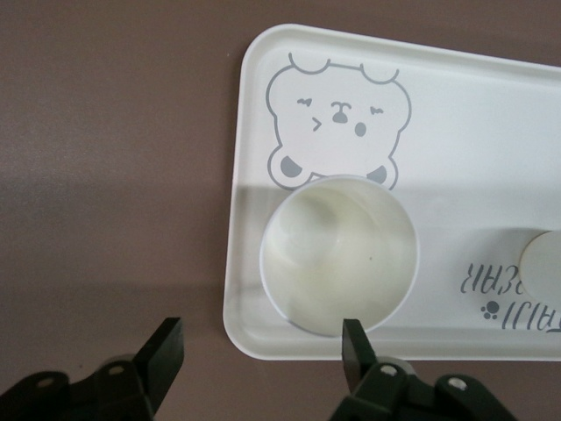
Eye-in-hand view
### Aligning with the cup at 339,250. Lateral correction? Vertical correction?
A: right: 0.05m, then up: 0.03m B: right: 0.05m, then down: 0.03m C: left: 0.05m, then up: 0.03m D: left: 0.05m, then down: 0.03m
A

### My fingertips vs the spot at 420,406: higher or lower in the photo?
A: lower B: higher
B

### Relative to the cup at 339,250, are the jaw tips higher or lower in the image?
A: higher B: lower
B

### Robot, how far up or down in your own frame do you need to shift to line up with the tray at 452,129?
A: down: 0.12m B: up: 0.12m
B

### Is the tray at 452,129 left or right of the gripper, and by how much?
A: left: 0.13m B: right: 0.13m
B

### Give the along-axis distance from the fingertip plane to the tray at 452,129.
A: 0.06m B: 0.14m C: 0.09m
C

